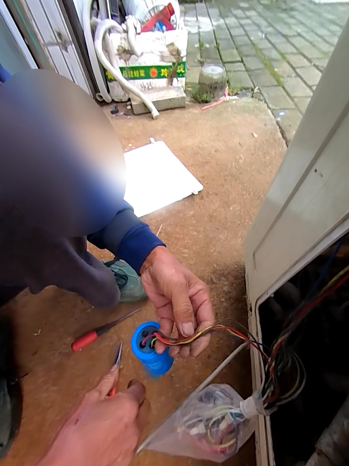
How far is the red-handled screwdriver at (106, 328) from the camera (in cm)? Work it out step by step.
Edge pixels: (74, 351), (139, 307)
Actual span across the line of sight ≈ 19.0 cm
Apparent span = √((139 − 74)² + (351 − 307)²) = 78 px
Focal length ≈ 190 px
Depth = focal length × actual span / apparent span = 190 × 19.0 / 78 = 46.3 cm
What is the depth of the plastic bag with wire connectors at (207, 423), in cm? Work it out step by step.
Edge pixels: (138, 451), (261, 390)
Actual span across the line of sight ≈ 18.2 cm
Apparent span = √((261 − 138)² + (451 − 390)²) = 137 px
Depth = focal length × actual span / apparent span = 190 × 18.2 / 137 = 25.2 cm
